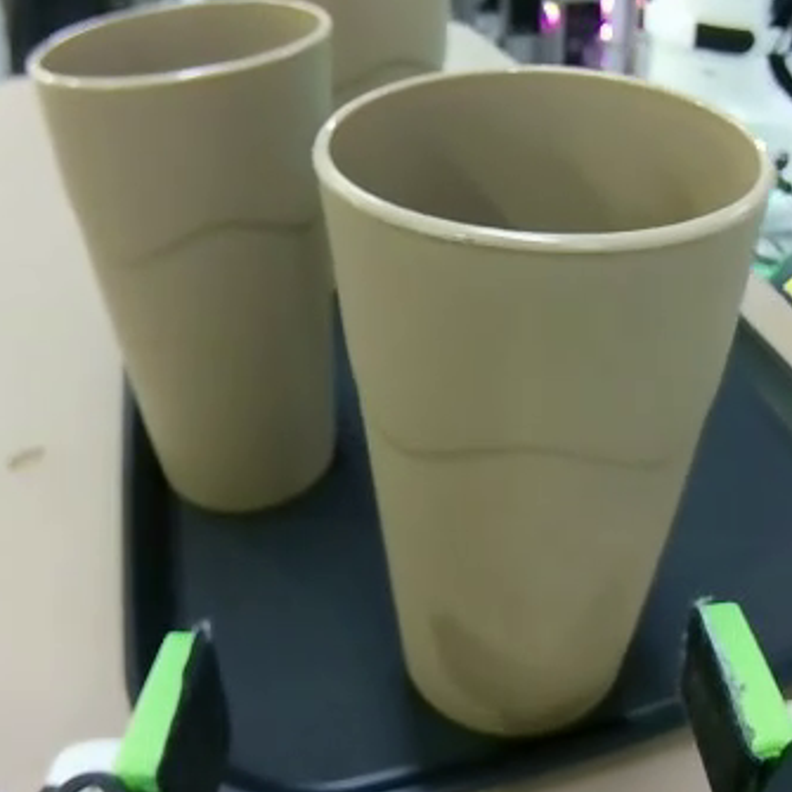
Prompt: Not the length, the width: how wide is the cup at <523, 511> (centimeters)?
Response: 7.0 centimeters, roughly.

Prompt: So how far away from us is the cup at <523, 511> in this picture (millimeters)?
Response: Roughly 160 millimeters from the viewpoint.

